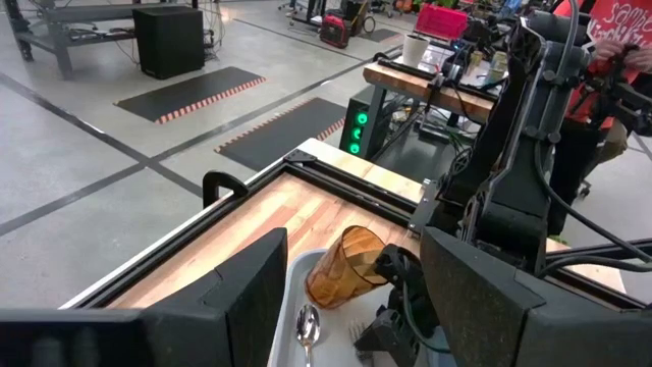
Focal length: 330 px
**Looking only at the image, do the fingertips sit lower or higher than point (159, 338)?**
Higher

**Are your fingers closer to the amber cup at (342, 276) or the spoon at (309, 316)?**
The amber cup

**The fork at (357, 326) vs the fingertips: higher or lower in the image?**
Lower

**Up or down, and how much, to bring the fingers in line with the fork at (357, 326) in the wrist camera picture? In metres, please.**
0.307 metres down

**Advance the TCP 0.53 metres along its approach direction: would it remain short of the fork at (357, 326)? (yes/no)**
No

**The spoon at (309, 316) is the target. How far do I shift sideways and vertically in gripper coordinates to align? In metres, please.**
0.039 metres left; 0.291 metres down

